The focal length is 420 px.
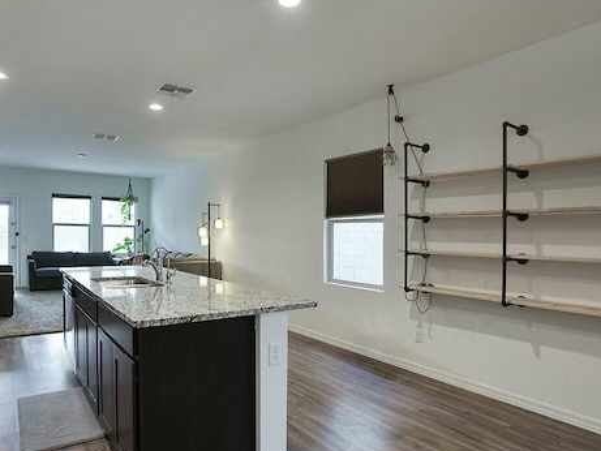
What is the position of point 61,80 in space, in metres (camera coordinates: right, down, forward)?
(-2.14, -1.30, 3.66)

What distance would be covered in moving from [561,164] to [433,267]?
4.18ft

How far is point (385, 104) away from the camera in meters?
4.19

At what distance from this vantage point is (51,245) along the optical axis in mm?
9024

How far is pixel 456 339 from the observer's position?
3.56m

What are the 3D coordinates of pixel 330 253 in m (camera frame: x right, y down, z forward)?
(0.34, 0.33, 4.89)

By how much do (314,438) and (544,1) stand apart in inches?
116

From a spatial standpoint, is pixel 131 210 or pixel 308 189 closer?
pixel 308 189

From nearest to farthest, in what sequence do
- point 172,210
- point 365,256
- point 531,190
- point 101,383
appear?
point 101,383
point 531,190
point 365,256
point 172,210

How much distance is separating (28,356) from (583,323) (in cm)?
480

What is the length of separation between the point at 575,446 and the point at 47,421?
3.33m

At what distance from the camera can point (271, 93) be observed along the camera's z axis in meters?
4.11

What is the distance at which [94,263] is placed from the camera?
8.98 meters

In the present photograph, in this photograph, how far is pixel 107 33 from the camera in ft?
9.31

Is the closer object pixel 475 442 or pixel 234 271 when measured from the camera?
pixel 475 442

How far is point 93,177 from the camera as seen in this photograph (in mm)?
9567

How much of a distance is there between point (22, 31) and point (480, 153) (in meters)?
3.45

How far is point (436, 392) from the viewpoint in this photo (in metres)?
3.37

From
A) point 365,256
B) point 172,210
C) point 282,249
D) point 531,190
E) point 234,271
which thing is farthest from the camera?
point 172,210

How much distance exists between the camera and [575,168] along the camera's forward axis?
2.95m

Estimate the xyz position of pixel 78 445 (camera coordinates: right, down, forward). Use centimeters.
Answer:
(-132, 131, 236)

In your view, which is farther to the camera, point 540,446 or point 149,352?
point 540,446

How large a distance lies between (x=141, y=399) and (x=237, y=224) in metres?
4.76
